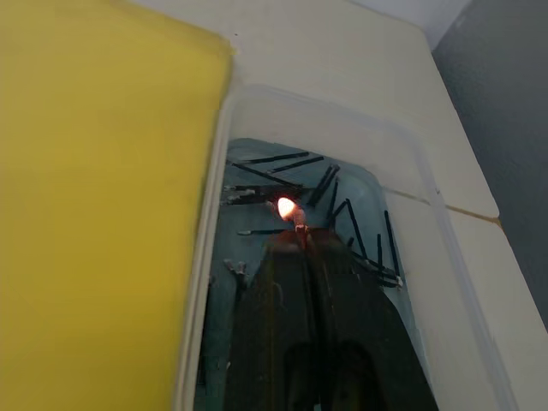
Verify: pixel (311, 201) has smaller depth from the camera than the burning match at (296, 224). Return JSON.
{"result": false}
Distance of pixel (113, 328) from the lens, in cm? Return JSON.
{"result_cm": 15.7}
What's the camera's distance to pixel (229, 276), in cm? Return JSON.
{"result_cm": 19.5}
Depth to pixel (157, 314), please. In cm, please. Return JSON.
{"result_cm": 16.7}
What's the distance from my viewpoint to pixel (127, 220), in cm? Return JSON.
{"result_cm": 19.0}
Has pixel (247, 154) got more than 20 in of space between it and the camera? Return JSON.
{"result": false}
